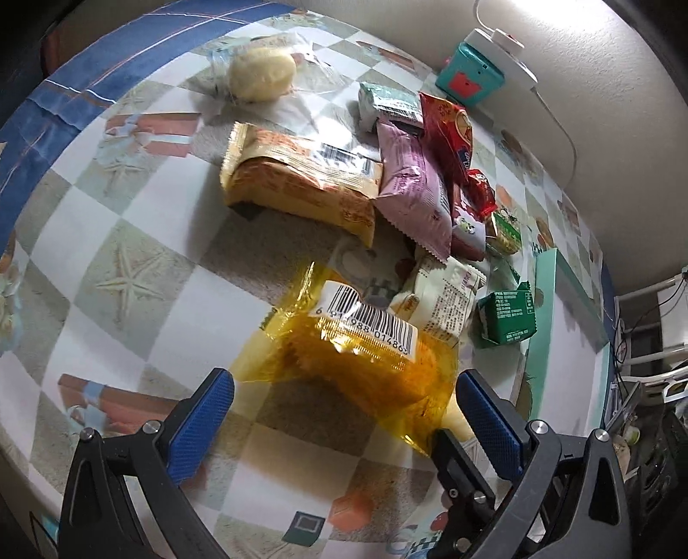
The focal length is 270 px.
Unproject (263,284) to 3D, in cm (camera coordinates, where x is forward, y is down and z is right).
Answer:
(14.0, -0.6, -4.3)

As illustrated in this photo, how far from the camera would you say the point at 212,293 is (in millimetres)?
128

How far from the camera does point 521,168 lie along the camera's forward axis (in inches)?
12.14

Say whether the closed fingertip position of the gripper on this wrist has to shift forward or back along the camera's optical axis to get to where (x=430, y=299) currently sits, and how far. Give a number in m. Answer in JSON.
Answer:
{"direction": "forward", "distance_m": 0.024}

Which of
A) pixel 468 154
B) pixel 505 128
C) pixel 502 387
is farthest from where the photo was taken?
pixel 505 128

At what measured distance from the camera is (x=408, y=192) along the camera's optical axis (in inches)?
5.31

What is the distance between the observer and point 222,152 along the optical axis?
146 mm

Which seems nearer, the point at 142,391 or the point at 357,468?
the point at 142,391

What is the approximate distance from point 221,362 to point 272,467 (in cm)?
6.3

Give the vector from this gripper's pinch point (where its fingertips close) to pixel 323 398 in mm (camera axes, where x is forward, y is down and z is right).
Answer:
(6, 21, -10)

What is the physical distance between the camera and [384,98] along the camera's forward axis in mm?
180

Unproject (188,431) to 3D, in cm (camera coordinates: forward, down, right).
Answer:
(6.7, 4.4, -5.0)

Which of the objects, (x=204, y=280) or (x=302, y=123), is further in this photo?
(x=302, y=123)

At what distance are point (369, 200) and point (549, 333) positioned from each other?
0.676 feet

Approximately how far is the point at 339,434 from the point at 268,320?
77 millimetres

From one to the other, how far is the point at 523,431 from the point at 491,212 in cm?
18.0

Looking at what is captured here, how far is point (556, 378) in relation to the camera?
0.227 metres

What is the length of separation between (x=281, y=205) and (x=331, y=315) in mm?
73

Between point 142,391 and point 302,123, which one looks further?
point 302,123

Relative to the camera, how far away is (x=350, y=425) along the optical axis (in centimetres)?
13.8

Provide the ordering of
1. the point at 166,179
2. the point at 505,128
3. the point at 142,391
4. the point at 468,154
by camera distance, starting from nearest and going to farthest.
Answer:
the point at 142,391 < the point at 166,179 < the point at 468,154 < the point at 505,128

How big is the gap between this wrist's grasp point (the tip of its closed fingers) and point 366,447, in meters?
0.058

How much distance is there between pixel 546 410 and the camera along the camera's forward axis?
0.688 feet

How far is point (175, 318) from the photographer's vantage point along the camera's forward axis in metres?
0.118

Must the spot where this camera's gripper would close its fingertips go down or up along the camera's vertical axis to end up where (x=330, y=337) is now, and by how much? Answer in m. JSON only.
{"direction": "up", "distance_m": 0.018}

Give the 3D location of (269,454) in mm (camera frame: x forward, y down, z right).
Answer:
(119, 84, -39)

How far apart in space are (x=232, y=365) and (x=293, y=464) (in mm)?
64
